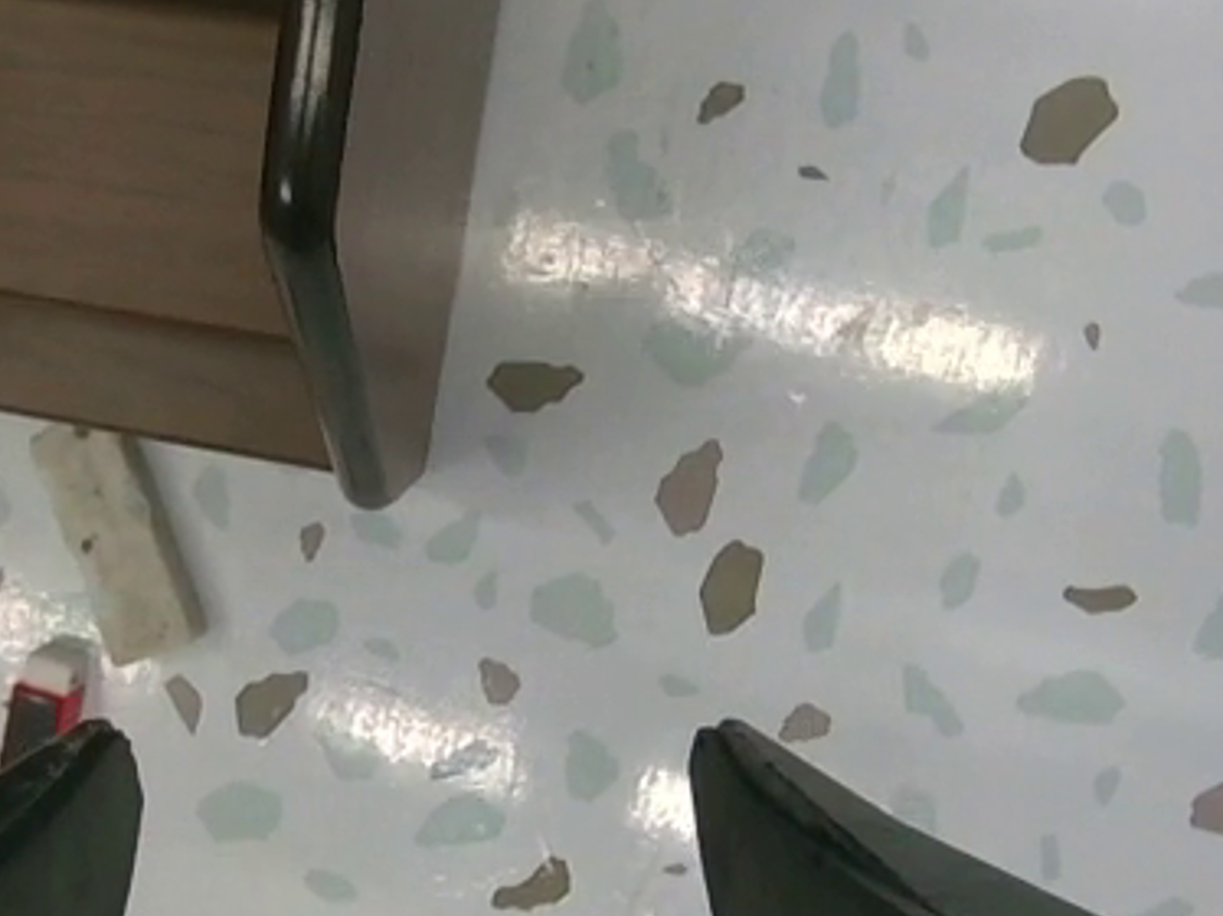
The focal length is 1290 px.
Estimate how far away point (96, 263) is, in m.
0.193
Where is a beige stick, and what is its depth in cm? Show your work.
Pixel: (106, 538)
Edges: (75, 552), (167, 518)
Span in the image = √((167 - 75)² + (552 - 518)²) = 98 px
Physical span ≈ 2.1 cm
Depth = focal length · physical span / span in the image = 1290 · 2.1 / 98 = 27.6 cm
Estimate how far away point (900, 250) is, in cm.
25.9
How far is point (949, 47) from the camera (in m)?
0.251
